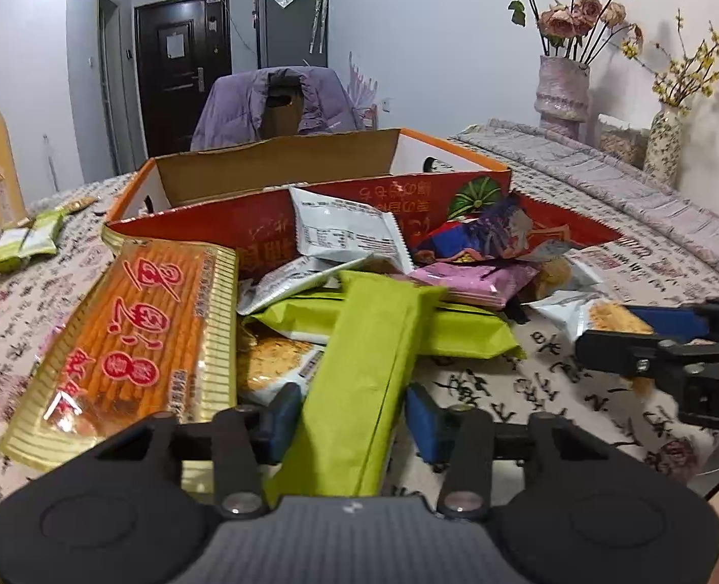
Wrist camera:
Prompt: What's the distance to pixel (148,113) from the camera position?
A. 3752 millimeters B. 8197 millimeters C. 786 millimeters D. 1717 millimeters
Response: A. 3752 millimeters

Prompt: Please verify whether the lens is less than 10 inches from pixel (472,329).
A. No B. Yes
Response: B. Yes

